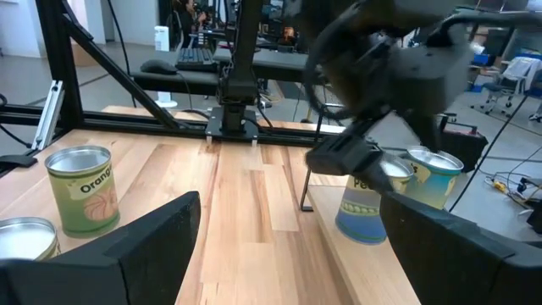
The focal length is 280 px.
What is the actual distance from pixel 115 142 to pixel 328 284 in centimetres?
49.8

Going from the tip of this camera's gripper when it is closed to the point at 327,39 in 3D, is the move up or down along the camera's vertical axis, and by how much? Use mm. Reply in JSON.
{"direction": "up", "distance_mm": 115}

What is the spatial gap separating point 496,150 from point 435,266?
413.9cm

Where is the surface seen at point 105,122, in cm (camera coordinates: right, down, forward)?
(-37.4, -7.2, 62.3)

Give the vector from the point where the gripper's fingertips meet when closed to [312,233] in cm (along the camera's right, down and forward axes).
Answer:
(5.3, 9.9, 29.6)

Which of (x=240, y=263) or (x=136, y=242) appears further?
(x=240, y=263)

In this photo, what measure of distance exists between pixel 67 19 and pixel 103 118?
21.9 centimetres

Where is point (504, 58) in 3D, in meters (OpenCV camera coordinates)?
(3.930, -1.590, 4.550)

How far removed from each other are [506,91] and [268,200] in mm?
5838

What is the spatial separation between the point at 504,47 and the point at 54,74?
6066 mm

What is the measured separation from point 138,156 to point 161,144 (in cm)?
6.6

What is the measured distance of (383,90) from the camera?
0.782 feet

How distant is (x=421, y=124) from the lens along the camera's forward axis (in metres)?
0.302

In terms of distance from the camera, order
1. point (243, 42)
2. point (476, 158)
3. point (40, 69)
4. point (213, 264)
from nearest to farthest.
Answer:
point (213, 264) → point (243, 42) → point (476, 158) → point (40, 69)

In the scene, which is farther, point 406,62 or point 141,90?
point 141,90

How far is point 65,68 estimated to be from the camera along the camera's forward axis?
55.4 cm

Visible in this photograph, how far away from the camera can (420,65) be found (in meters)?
0.215

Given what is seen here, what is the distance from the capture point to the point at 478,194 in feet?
7.439

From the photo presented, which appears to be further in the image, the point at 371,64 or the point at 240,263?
the point at 240,263

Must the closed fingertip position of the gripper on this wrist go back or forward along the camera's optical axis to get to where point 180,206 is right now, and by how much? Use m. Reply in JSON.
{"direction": "back", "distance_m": 0.021}

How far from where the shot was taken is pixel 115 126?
622 mm

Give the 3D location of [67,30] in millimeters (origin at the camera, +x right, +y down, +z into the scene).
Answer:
(-391, -238, 527)

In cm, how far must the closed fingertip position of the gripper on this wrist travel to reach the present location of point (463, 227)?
5.5

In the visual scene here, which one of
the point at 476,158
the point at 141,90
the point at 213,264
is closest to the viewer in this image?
the point at 213,264

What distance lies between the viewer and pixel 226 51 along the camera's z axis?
1.074 m

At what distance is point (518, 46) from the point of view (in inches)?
175.96

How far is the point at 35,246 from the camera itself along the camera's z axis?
21.4cm
